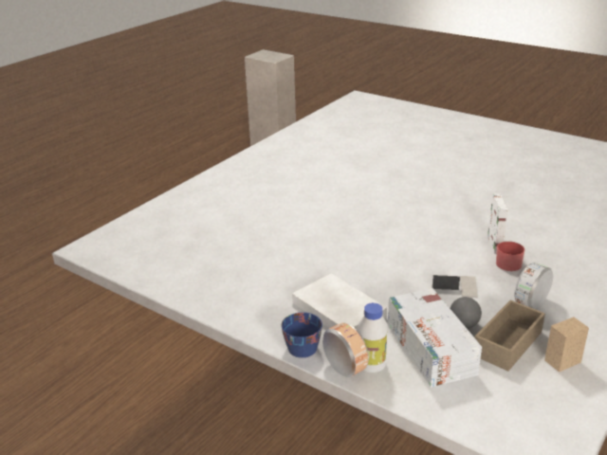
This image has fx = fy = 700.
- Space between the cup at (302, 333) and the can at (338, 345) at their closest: 1.2 cm
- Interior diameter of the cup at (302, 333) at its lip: 6.8 cm
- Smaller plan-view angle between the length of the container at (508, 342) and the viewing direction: 41 degrees
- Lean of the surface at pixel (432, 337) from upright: 90 degrees
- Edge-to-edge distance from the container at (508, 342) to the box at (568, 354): 3.5 cm
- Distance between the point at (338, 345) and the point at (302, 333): 12.4 cm
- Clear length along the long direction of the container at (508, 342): 12.3 cm
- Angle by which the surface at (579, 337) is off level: 89 degrees
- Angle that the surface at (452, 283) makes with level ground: 90 degrees
